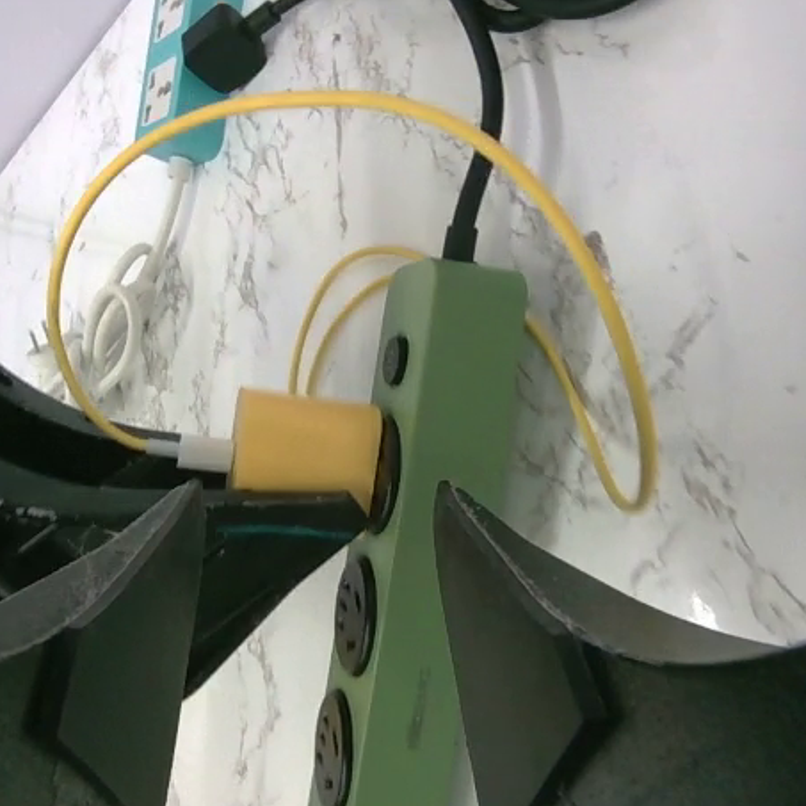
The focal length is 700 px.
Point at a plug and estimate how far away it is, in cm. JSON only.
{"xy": [226, 56], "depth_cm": 35.6}
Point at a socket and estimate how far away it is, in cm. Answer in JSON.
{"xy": [175, 91], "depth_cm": 37.2}
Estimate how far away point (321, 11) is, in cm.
33.1
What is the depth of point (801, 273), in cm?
16.8
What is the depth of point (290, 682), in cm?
29.6
